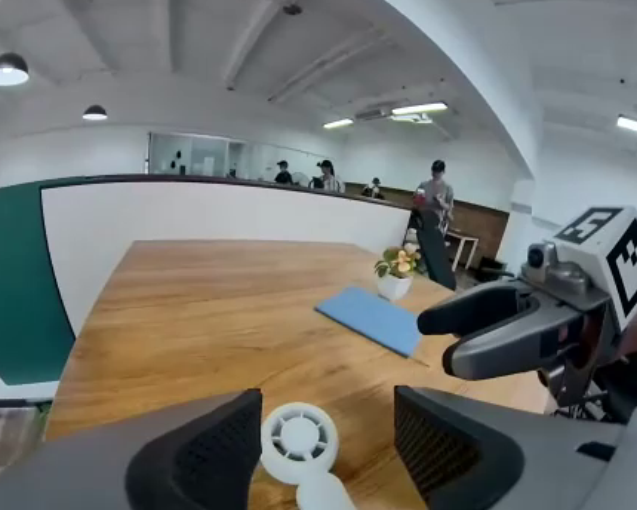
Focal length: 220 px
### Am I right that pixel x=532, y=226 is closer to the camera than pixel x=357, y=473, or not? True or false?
false

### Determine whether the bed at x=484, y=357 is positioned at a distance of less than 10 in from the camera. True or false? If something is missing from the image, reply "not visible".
not visible

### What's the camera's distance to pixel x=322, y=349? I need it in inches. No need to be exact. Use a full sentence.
Pixel x=322, y=349 appears at a camera distance of 14 in.

